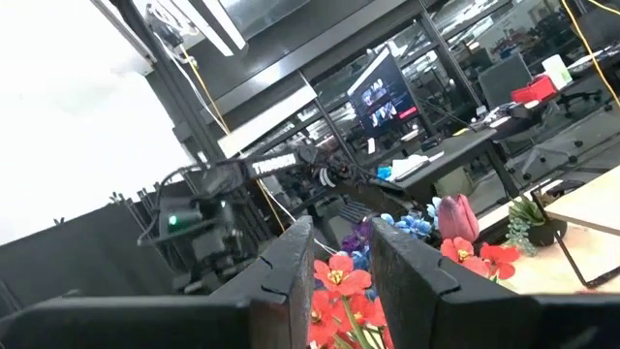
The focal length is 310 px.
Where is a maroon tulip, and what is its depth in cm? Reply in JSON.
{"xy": [457, 217], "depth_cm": 29.1}
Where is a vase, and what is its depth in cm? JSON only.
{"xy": [541, 236], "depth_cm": 64.5}
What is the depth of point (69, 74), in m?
2.763
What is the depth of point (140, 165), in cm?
310.7
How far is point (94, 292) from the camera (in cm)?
184.8
